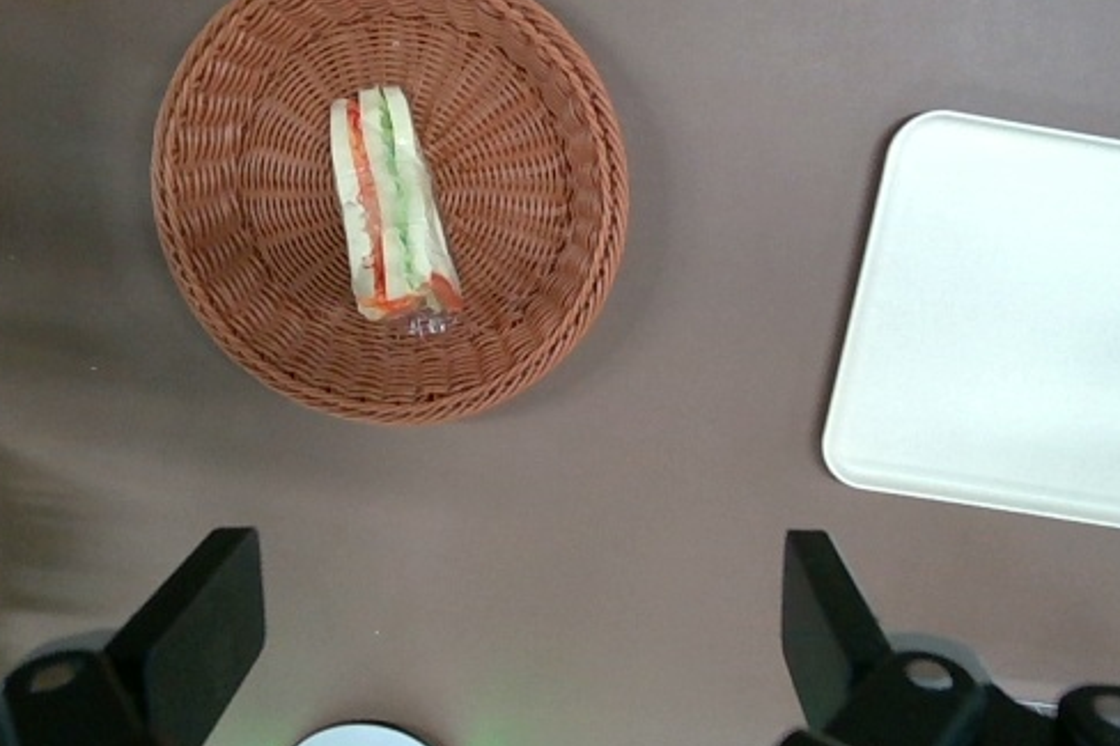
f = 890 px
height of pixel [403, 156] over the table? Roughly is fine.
7 centimeters
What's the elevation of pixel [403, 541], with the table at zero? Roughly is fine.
0 centimeters
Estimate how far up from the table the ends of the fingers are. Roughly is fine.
44 centimeters
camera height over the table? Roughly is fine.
59 centimeters
